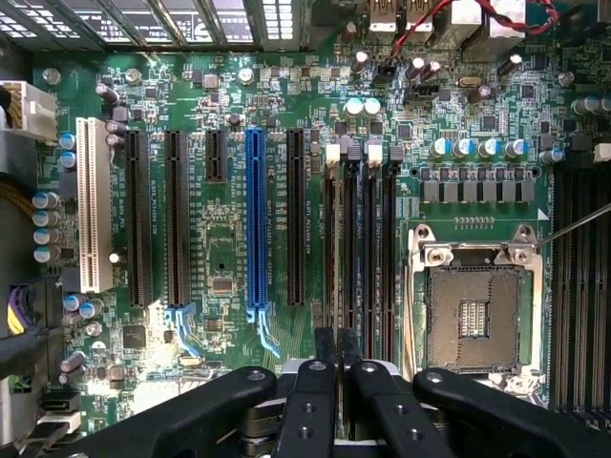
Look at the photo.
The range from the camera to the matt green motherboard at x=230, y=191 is 19.6 cm.
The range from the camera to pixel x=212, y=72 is 19.3 cm.
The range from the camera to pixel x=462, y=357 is 20.2 cm.
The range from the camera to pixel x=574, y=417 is 20.0 cm.
